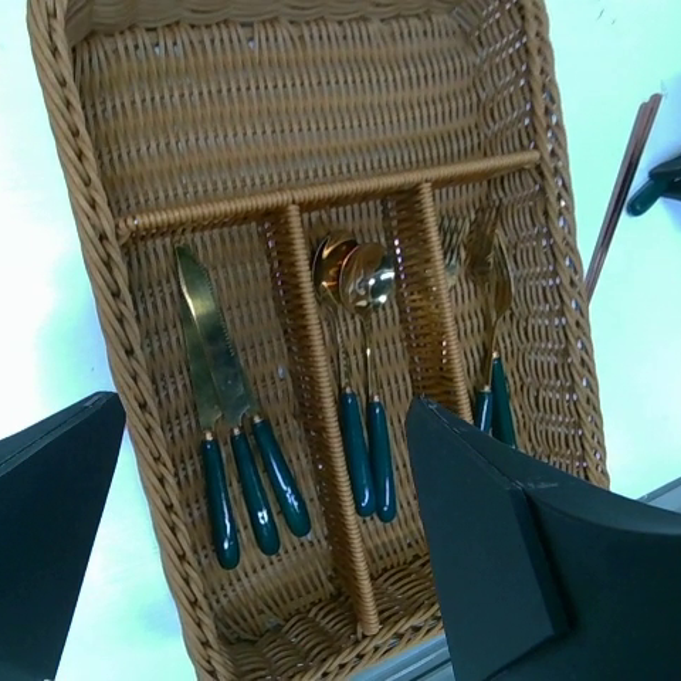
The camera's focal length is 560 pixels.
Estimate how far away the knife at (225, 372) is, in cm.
34.2
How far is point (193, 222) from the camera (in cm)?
27.4
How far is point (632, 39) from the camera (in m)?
0.441
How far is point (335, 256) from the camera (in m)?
0.344
